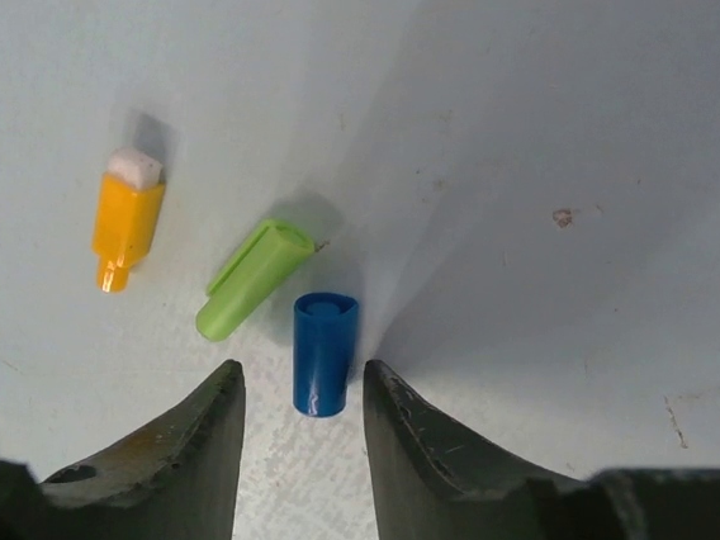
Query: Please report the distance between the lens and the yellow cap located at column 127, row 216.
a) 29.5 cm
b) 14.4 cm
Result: b
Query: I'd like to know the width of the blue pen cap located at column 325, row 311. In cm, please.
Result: 1.5 cm
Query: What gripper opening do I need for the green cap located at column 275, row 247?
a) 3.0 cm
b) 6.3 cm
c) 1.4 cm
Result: c
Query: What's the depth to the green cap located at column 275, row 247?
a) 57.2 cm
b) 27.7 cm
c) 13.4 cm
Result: c
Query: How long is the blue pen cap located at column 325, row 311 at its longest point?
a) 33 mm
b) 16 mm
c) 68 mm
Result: a
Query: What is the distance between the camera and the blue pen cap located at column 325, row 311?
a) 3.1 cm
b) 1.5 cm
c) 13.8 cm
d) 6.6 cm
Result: c
